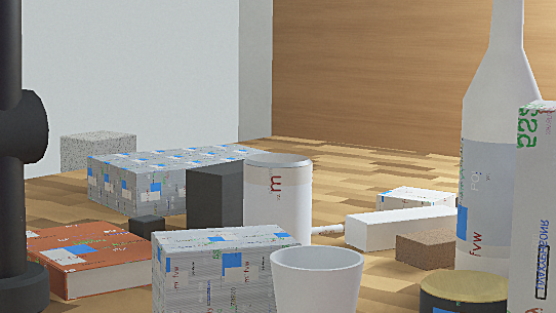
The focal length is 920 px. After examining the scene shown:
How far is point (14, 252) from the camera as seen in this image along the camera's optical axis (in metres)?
0.808

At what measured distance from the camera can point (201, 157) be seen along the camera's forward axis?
4.245ft

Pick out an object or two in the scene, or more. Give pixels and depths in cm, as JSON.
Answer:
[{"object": "block", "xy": [146, 226], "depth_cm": 104.7}, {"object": "box", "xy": [427, 248], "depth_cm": 95.8}, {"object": "cup", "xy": [316, 302], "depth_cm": 68.7}]

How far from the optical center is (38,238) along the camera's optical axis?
973mm

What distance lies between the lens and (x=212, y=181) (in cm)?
108.2

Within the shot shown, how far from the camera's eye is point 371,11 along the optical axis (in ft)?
5.883

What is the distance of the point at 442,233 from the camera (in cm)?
100.8

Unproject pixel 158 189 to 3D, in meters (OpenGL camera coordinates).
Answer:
(-0.153, -0.042, -1.189)

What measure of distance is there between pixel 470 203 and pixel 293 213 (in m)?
0.194

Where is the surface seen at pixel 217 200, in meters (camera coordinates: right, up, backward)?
(-0.070, -0.051, -1.080)

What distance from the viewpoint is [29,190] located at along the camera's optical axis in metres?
1.358

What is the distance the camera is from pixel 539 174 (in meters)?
0.674
